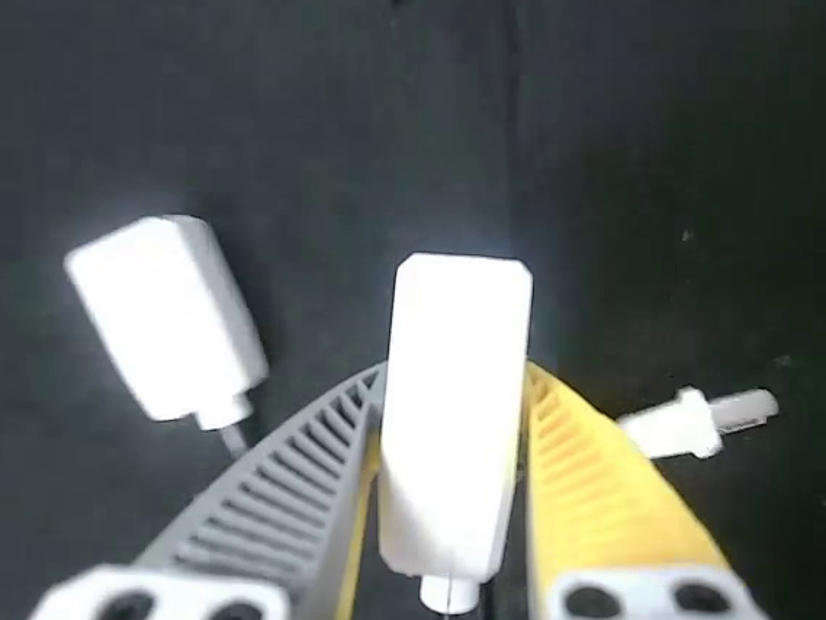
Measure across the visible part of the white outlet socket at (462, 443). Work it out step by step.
True size: about 2.3 cm
Opposite edges: (381, 437), (518, 448)
Apparent size = sqrt((518 - 381)^2 + (448 - 437)^2) = 137 px
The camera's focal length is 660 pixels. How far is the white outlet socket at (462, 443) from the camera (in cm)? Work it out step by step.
Distance from the camera = focal length * true size / apparent size = 660 * 2.3 / 137 = 11.1 cm
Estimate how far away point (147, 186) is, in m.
0.18
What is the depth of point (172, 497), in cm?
18.9
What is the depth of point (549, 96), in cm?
16.4
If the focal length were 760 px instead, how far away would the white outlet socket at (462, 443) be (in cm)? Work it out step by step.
Distance from the camera = focal length * true size / apparent size = 760 * 2.3 / 137 = 12.8 cm
